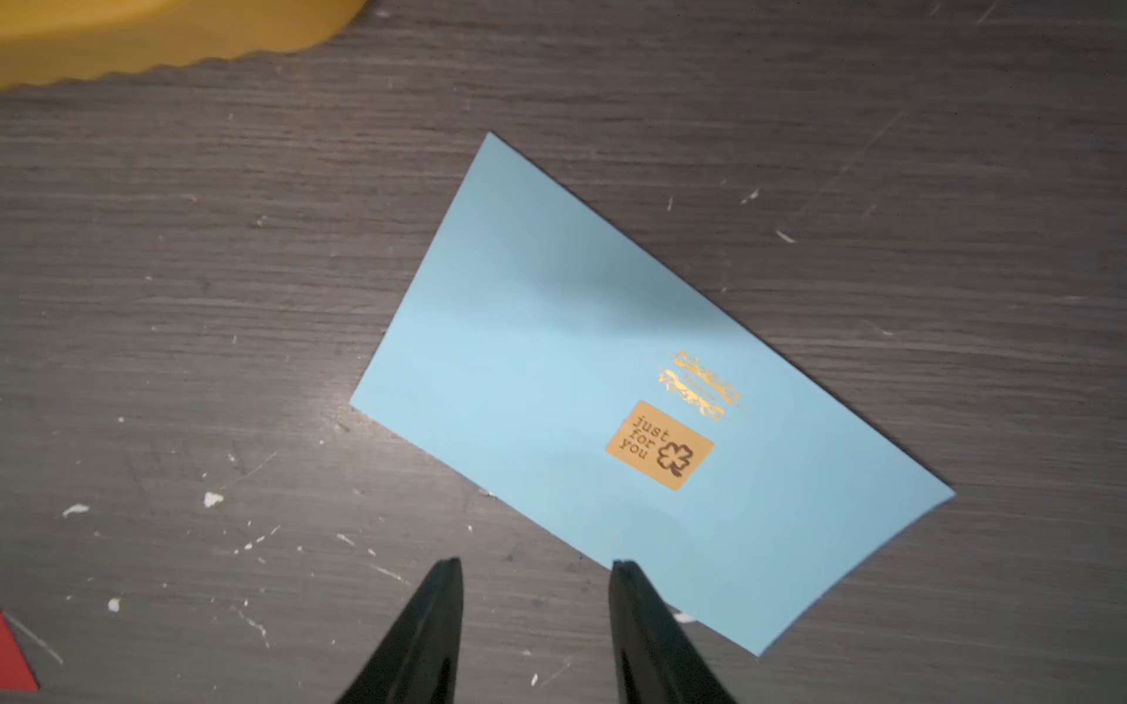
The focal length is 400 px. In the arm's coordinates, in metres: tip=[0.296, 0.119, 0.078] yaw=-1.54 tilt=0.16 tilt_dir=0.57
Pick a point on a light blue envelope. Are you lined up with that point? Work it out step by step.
Light blue envelope: at (546, 328)
Where the gripper would land: (565, 427)
Gap right in the image ~ -0.008 m
Gap up in the image ~ 0.039 m
Image right, in the arm's axes = (cos(yaw), sin(yaw)) = (cos(-1.54), sin(-1.54)) = (0.031, -1.000)
Image up, in the arm's axes = (-sin(yaw), cos(yaw)) = (1.000, 0.031)
Move = gap right * image right + gap up * image up = -0.008 * (0.031, -1.000) + 0.039 * (1.000, 0.031) = (0.039, 0.009) m
Goal = tip + move = (0.296, 0.119) + (0.039, 0.009) = (0.335, 0.128) m
Distance to move = sqrt(0.039**2 + 0.009**2) = 0.040 m
Lined up (within 0.02 m)? 0.040 >= 0.02, so no
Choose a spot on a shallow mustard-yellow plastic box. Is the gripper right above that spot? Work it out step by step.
Shallow mustard-yellow plastic box: at (205, 35)
Where the gripper would land: (565, 427)
Gap right in the image ~ -0.096 m
Gap up in the image ~ 0.120 m
Image right, in the arm's axes = (cos(yaw), sin(yaw)) = (cos(-1.54), sin(-1.54)) = (0.031, -1.000)
Image up, in the arm's axes = (-sin(yaw), cos(yaw)) = (1.000, 0.031)
Move = gap right * image right + gap up * image up = -0.096 * (0.031, -1.000) + 0.120 * (1.000, 0.031) = (0.117, 0.100) m
Goal = tip + move = (0.296, 0.119) + (0.117, 0.100) = (0.413, 0.219) m
Distance to move = sqrt(0.117**2 + 0.100**2) = 0.154 m
Lined up (within 0.02 m)? 0.154 >= 0.02, so no
